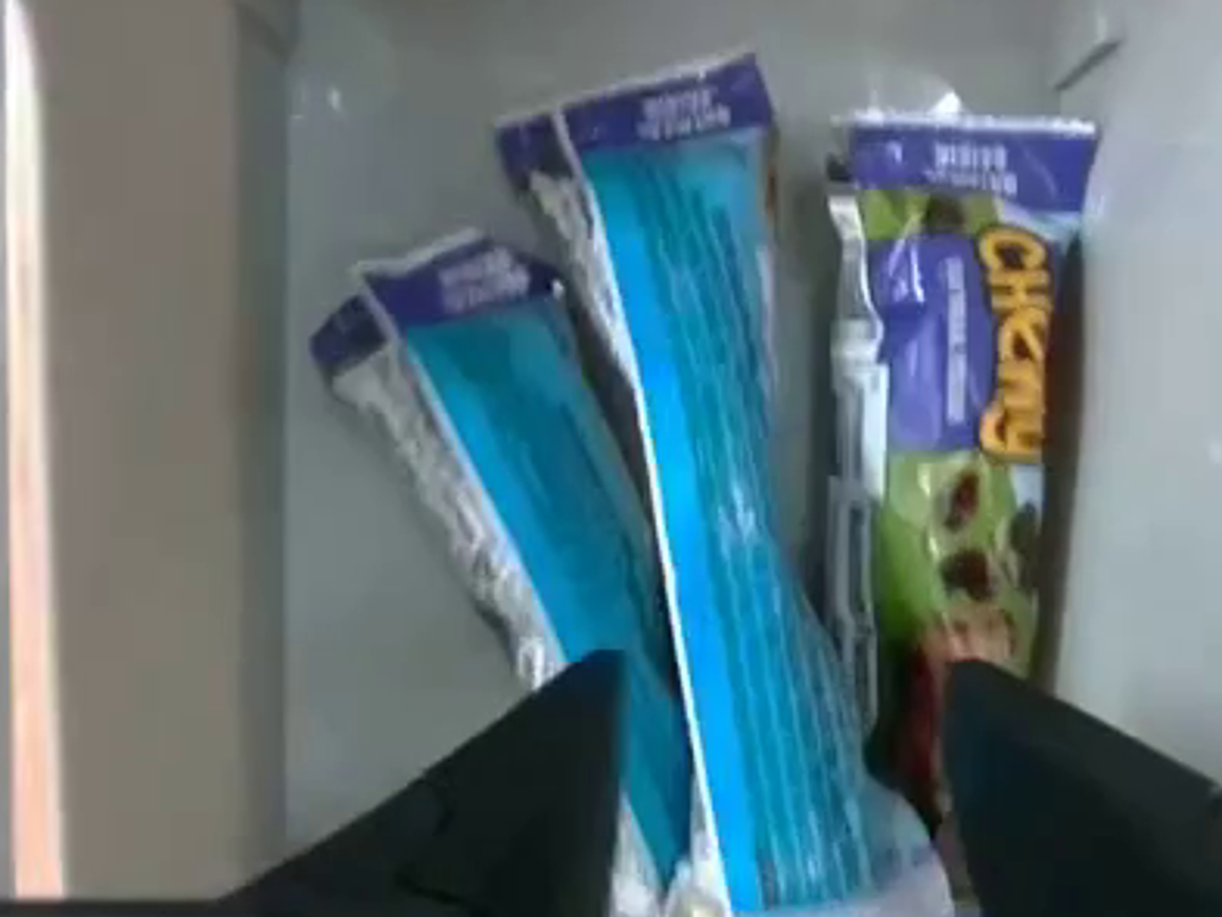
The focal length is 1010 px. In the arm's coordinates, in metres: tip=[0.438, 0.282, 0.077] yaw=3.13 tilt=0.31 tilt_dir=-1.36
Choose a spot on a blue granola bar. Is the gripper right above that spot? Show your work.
Blue granola bar: pixel (707, 557)
Where the gripper would land: (803, 680)
Offset right in the image ≈ -0.012 m
Offset up in the image ≈ 0.016 m
Image right, in the arm's axes = (cos(yaw), sin(yaw)) = (cos(3.13), sin(3.13)) = (-1.000, 0.012)
Image up, in the arm's axes = (-sin(yaw), cos(yaw)) = (-0.012, -1.000)
Move = offset right * image right + offset up * image up = -0.012 * (-1.000, 0.012) + 0.016 * (-0.012, -1.000) = (0.012, -0.016) m
Target = tip + move = (0.438, 0.282) + (0.012, -0.016) = (0.450, 0.266) m
Length of the move = sqrt(0.012^2 + (-0.016)^2) = 0.02000 m
Lined up (within 0.02 m)? 0.02000 >= 0.02, so no
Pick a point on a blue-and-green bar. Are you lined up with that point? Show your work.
Blue-and-green bar: pixel (971, 405)
Where the gripper would land: (803, 680)
Offset right in the image ≈ 0.023 m
Offset up in the image ≈ 0.035 m
Image right, in the arm's axes = (cos(yaw), sin(yaw)) = (cos(3.13), sin(3.13)) = (-1.000, 0.012)
Image up, in the arm's axes = (-sin(yaw), cos(yaw)) = (-0.012, -1.000)
Move = offset right * image right + offset up * image up = 0.023 * (-1.000, 0.012) + 0.035 * (-0.012, -1.000) = (-0.023, -0.035) m
Target = tip + move = (0.438, 0.282) + (-0.023, -0.035) = (0.415, 0.247) m
Length of the move = sqrt((-0.023)^2 + (-0.035)^2) = 0.042 m
Lined up (within 0.02 m)? 0.042 >= 0.02, so no
